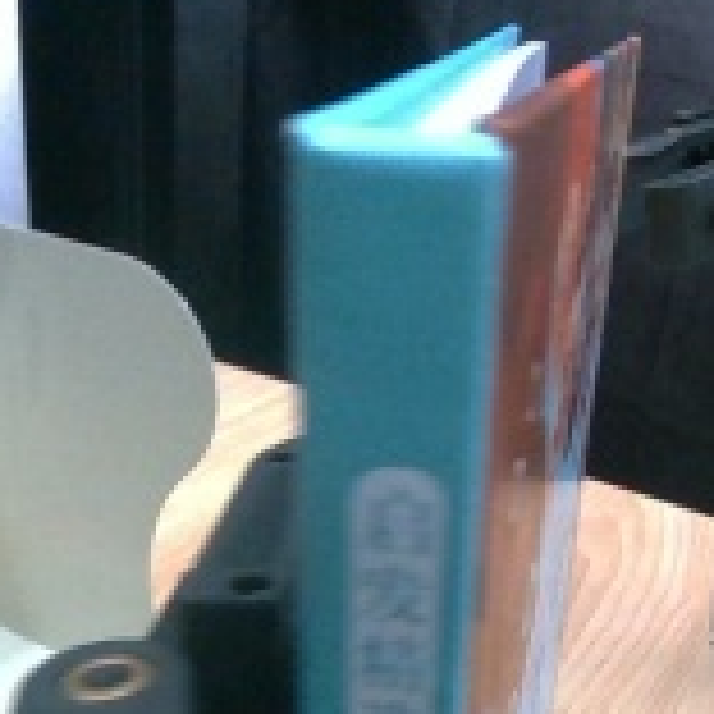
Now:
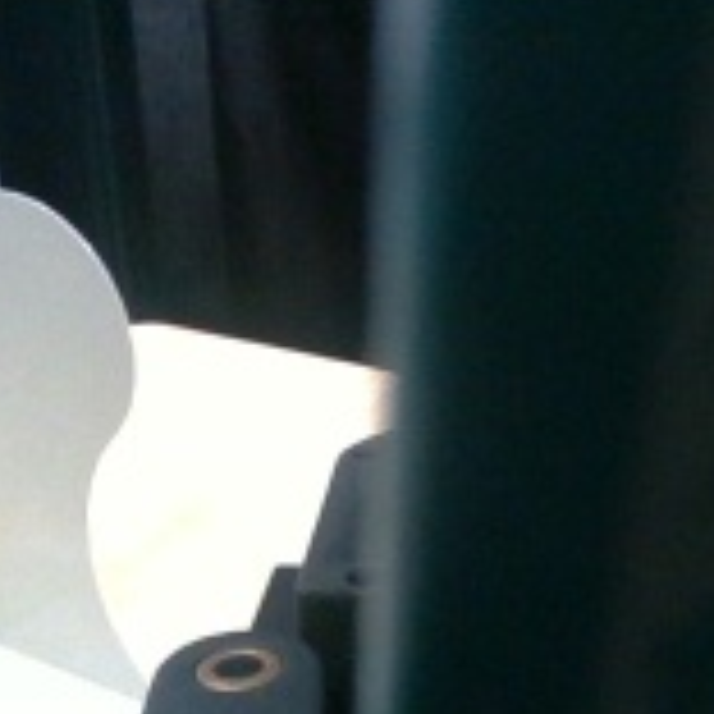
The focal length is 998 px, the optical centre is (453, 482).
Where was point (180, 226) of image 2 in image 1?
[199, 250]
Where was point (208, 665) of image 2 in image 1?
on the gripper
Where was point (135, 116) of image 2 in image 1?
[167, 142]
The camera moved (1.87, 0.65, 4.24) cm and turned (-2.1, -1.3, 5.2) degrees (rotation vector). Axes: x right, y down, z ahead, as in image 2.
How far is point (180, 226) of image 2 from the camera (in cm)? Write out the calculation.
Same point in image 1: (199, 250)
Lens distortion: small
Corrected for the turn = (199, 250) rotated by (2.1, 1.3, -5.2) degrees = (199, 236)
Disparity in x = 199 - 180 = 19 px
Pixels from centre = 199 - 453 = -254 px
Depth = (focal length · move right - pixels from centre · move ahead) / disparity = (998 · 1.87 - (-254) · 4.24) / 19 = (1866.26 - (-1076.96)) / 19 = 2943.22 / 19 = 154.9 cm
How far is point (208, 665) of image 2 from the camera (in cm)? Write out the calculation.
Same point in image 1: it moves with the camera, so can't triangulate
Estimated depth ≈ 7.7 cm
